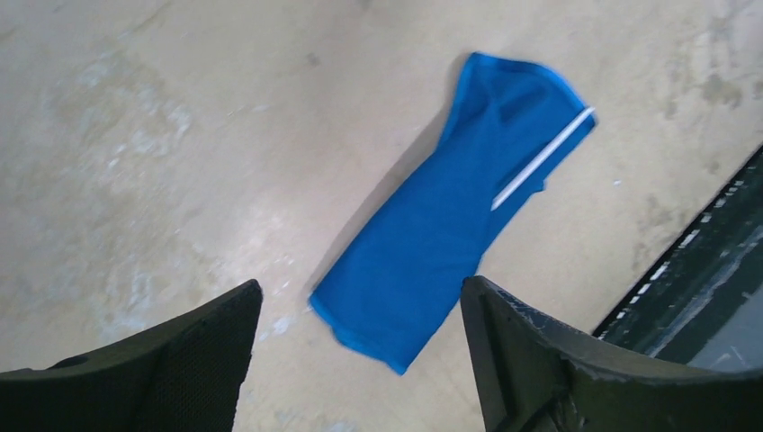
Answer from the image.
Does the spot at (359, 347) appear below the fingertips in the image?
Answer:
yes
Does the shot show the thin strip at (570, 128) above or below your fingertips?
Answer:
above
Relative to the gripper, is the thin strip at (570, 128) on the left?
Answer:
no
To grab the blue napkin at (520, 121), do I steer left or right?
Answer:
right
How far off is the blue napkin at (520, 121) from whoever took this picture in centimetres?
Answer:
28.5 cm
